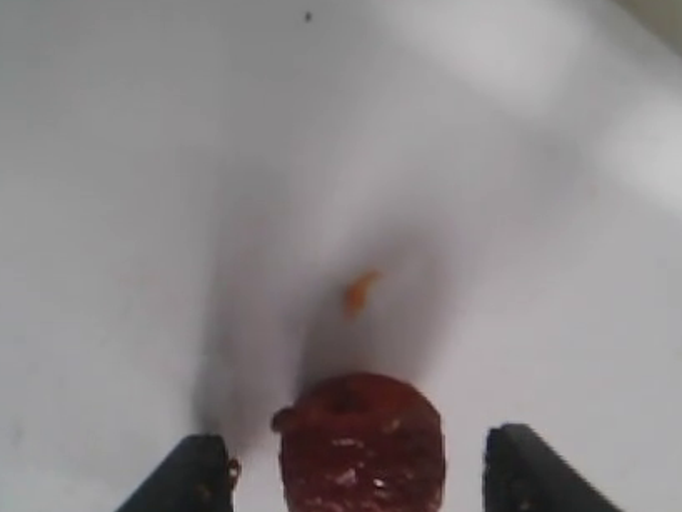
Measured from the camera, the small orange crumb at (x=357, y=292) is 13.1 centimetres away.
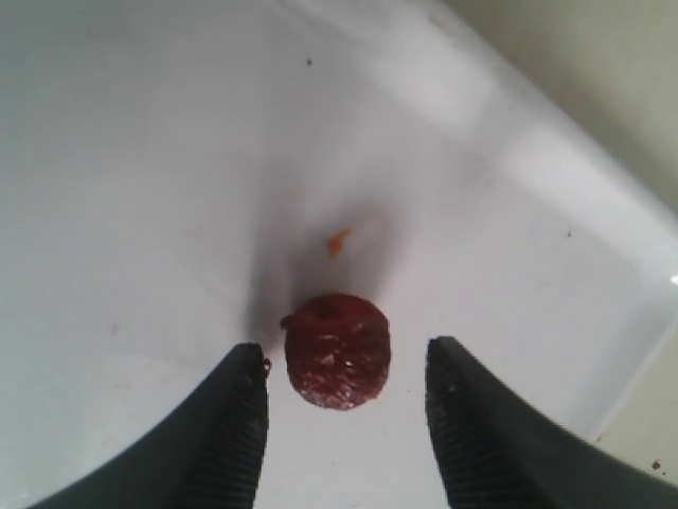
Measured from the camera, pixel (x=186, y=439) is 7.8 centimetres away.
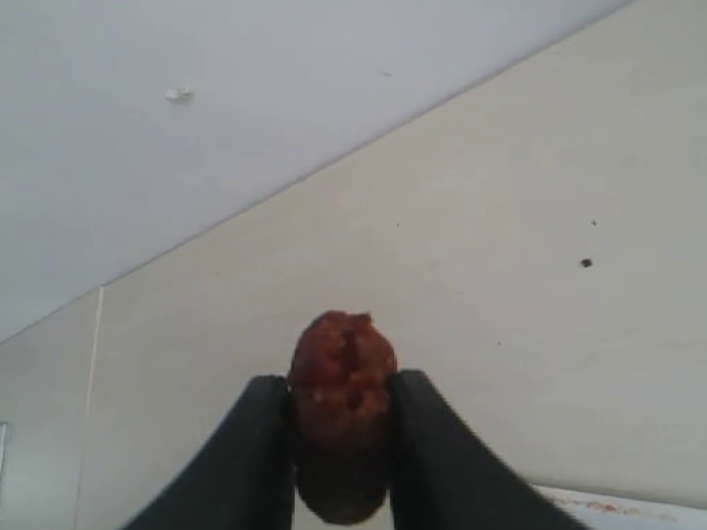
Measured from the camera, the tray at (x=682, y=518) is 25.6 centimetres away.
